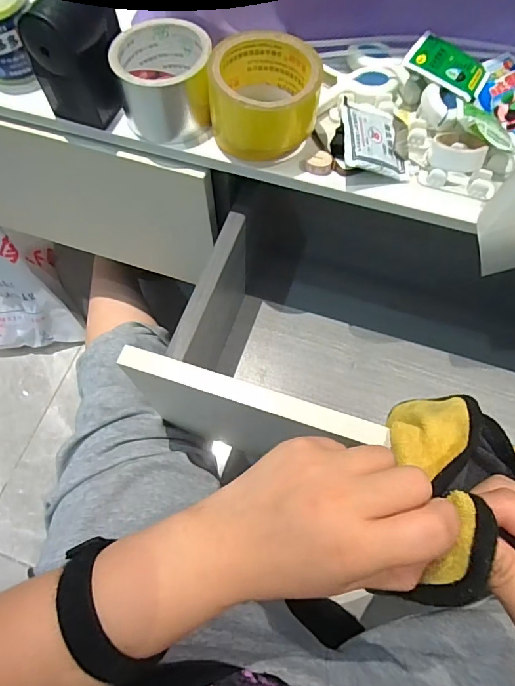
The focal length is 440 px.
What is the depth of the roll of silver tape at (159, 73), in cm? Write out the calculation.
Edges: (159, 18), (159, 144)
Real size ≈ 11.9 cm
Size in the image = 144 - 18 = 126 px
Depth = focal length × real size / size in the image = 440 × 11.9 / 126 = 41.6 cm
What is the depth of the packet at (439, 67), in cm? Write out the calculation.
Edges: (411, 46), (483, 86)
Real size ≈ 7.7 cm
Size in the image = √((483 - 411)² + (86 - 46)²) = 82 px
Depth = focal length × real size / size in the image = 440 × 7.7 / 82 = 41.3 cm
